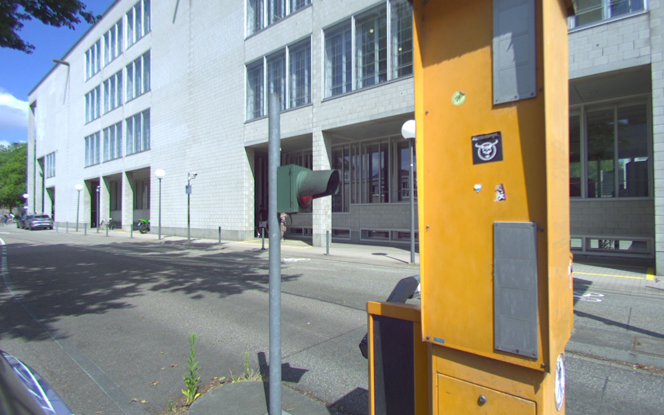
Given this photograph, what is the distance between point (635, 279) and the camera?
7676 mm

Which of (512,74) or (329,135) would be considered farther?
(329,135)

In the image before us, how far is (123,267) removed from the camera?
30.7 feet

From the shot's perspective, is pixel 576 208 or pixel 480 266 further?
pixel 576 208

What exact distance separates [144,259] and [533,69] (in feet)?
38.3

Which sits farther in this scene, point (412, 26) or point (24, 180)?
point (24, 180)

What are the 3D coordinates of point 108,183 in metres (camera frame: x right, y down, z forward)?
(-20.44, -2.11, 33.16)

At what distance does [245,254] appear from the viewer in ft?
42.7

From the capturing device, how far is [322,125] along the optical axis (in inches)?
591

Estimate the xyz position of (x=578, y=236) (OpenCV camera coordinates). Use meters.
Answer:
(7.90, 0.90, 11.86)

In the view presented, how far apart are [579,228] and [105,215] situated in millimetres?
35516

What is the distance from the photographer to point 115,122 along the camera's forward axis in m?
30.6

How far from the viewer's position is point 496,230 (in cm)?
1302

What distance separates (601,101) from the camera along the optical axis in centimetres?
1150

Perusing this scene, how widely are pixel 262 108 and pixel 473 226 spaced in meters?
3.51

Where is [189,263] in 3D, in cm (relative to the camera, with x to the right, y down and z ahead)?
(-392, 149, 1002)

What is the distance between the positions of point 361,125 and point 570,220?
7792 millimetres

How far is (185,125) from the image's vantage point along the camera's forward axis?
22606 mm

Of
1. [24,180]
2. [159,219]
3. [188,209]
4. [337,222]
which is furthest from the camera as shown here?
[24,180]

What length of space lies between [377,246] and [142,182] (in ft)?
95.9

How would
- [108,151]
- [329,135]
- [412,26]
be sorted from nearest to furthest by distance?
[412,26] → [329,135] → [108,151]

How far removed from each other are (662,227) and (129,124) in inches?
1294

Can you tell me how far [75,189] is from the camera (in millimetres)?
37900
